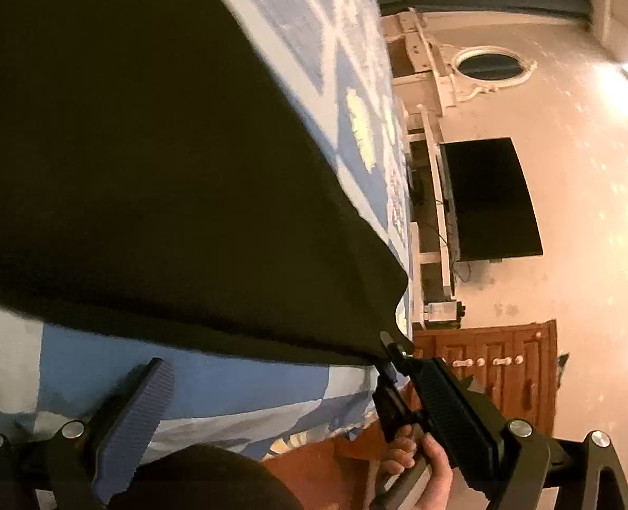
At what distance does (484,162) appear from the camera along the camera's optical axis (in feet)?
5.812

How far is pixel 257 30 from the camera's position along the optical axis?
7.80 inches

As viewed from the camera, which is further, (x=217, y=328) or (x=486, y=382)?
(x=486, y=382)

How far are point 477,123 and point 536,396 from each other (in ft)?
6.263

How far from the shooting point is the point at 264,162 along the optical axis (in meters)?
0.174

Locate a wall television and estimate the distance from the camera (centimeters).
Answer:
[492,197], 165.6 centimeters

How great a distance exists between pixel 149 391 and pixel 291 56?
0.274 meters

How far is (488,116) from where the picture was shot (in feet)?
6.804

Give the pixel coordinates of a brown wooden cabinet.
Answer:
(497, 372)

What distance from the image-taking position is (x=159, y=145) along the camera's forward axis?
0.362 ft

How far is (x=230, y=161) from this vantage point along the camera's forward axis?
14.9 cm

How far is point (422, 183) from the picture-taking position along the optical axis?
72.09 inches

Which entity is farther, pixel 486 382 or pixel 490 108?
pixel 490 108

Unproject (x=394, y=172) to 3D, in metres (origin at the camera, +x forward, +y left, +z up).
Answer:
(0.628, -0.162, 0.167)

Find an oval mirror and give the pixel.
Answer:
(489, 65)

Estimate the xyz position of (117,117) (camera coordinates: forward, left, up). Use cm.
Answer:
(9.2, 6.9, 5.0)

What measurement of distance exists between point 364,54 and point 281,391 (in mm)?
640

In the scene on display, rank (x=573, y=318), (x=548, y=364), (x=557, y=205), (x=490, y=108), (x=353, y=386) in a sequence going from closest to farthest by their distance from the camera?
(x=353, y=386), (x=548, y=364), (x=573, y=318), (x=557, y=205), (x=490, y=108)

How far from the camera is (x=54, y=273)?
0.234ft

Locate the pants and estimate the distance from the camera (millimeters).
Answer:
[83,128], 80 millimeters

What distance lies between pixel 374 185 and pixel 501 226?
1453 millimetres
